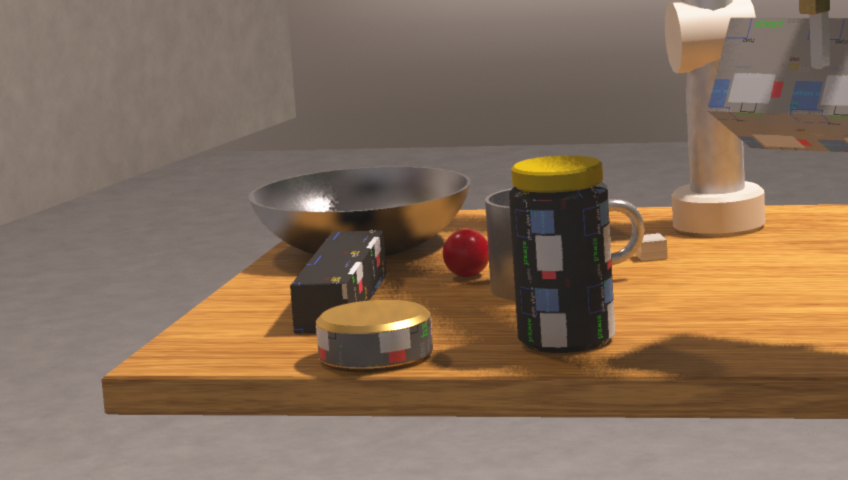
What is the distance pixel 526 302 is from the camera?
1907mm

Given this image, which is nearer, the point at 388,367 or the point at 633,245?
the point at 388,367

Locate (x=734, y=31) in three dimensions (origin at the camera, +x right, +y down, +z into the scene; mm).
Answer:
(223, -150, 1870)

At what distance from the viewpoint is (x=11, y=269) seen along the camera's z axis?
226.05 inches

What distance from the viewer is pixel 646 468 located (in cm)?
403.3

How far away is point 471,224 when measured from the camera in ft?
7.766

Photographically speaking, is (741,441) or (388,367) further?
(741,441)

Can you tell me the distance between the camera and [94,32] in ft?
21.479

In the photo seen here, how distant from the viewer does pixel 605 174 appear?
634.0cm

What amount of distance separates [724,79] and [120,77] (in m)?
4.909

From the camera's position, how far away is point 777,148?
1896 mm

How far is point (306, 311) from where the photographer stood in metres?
2.012

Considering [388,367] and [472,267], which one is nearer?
[388,367]

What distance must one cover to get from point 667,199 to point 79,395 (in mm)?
1814

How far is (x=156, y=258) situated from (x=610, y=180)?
3.851 feet

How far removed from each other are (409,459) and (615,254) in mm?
2089

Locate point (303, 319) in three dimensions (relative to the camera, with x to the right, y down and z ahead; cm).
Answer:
(-9.3, 6.2, 201.4)
